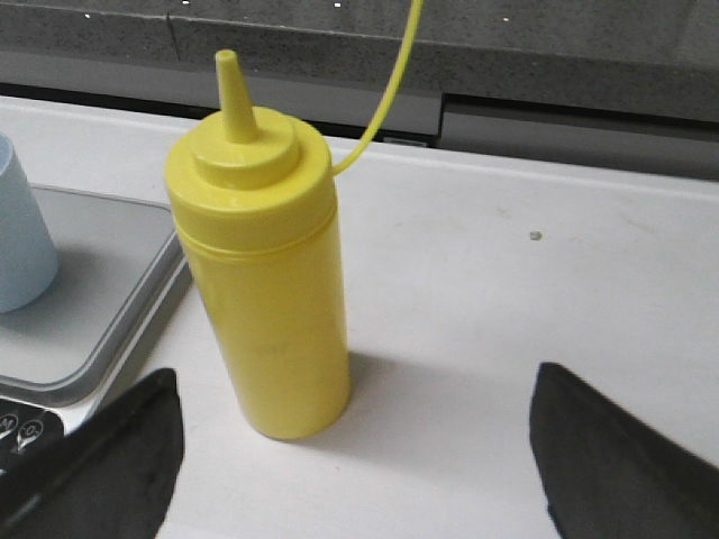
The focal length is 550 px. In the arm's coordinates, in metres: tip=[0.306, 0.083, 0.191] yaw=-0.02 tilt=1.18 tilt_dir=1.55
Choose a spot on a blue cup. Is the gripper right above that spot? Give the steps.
Blue cup: at (28, 257)
Spot straight below the gripper: below the picture
Gap right in the picture: about -0.182 m
Gap up in the picture: about 0.156 m
Picture right, in the arm's axes = (cos(yaw), sin(yaw)) = (cos(-0.02), sin(-0.02)) = (1.000, -0.020)
Picture up, in the arm's axes = (-sin(yaw), cos(yaw)) = (0.020, 1.000)
Move = gap right * picture right + gap up * picture up = -0.182 * (1.000, -0.020) + 0.156 * (0.020, 1.000) = (-0.179, 0.160) m
Target = tip + move = (0.306, 0.083) + (-0.179, 0.160) = (0.127, 0.243) m
Distance to move = sqrt((-0.179)^2 + 0.160^2) = 0.240 m
Lined up (within 0.02 m)? 0.240 >= 0.02, so no
